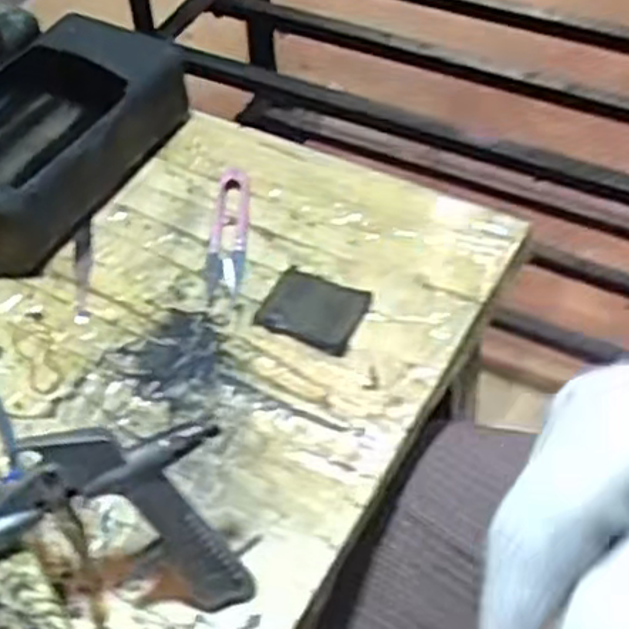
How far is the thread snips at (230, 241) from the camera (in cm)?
59.6
